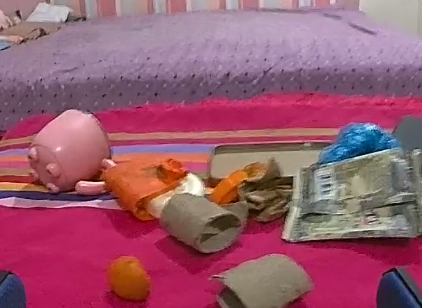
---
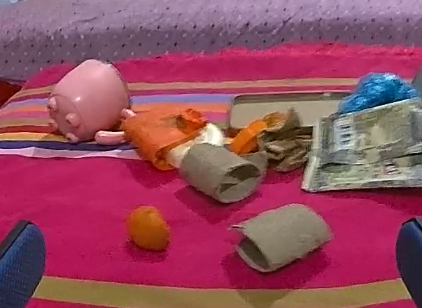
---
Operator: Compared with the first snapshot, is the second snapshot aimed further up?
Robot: no
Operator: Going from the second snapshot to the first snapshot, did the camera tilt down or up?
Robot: up
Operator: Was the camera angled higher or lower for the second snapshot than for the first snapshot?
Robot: lower
